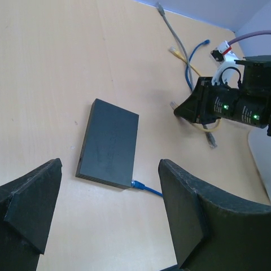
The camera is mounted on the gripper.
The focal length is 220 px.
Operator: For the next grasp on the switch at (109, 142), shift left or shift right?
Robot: Left.
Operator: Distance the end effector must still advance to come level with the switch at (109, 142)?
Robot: Roughly 174 mm.
